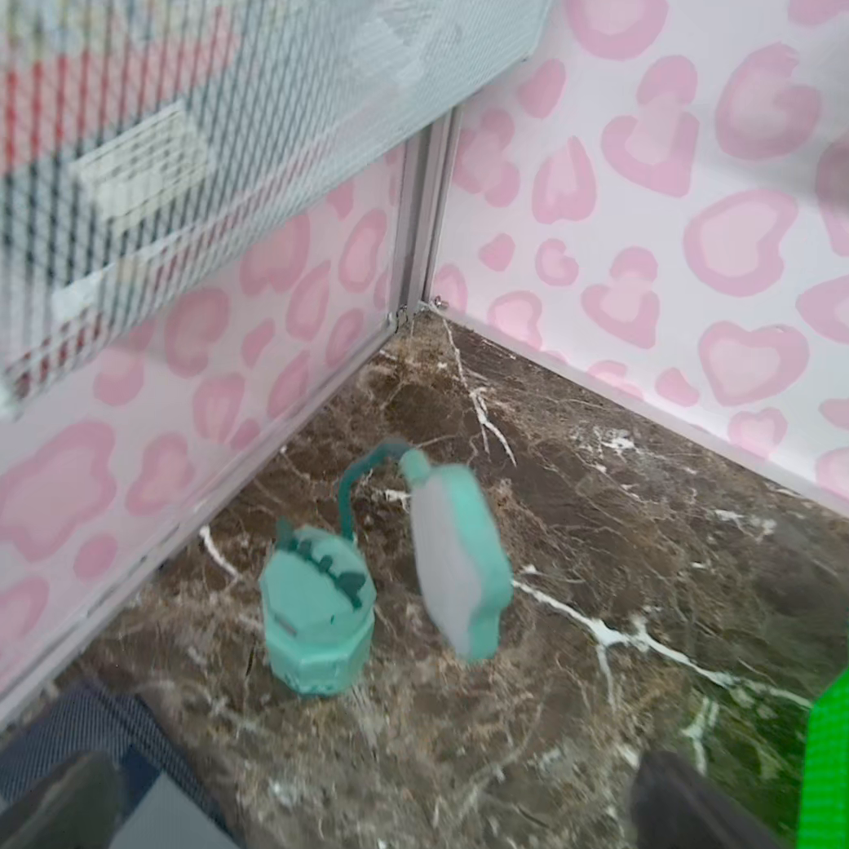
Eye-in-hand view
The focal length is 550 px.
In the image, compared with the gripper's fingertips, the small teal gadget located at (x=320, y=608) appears higher.
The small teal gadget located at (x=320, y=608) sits 26 centimetres from the camera.
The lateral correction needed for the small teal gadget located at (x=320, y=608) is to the left.
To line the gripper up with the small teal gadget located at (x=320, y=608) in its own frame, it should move 3 centimetres left and 8 centimetres down.
